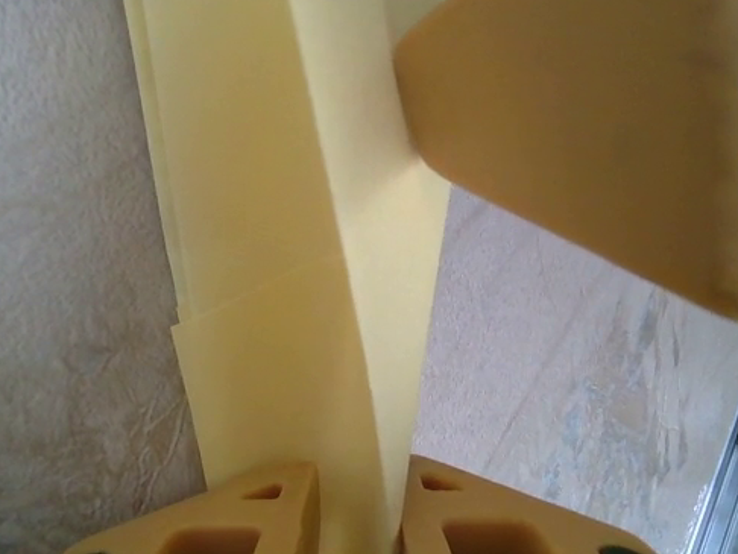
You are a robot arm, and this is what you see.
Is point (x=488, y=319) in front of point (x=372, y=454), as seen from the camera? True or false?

false

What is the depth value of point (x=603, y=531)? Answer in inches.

The range from the camera to point (x=603, y=531) is 2.7 inches.

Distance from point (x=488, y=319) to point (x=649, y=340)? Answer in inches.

Measured point to point, point (x=649, y=340) and point (x=488, y=319) are 3.5 inches apart.

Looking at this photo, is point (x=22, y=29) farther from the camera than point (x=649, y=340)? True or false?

false

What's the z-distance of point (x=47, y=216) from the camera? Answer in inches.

The camera's distance to point (x=47, y=216) comes out to 2.6 inches.

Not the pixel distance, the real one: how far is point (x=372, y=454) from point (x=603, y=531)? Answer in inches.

The segment joining point (x=372, y=454) and point (x=603, y=531) has a length of 1.2 inches.

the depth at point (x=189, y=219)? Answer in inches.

Measured from the camera, point (x=189, y=219) is 2.9 inches away.

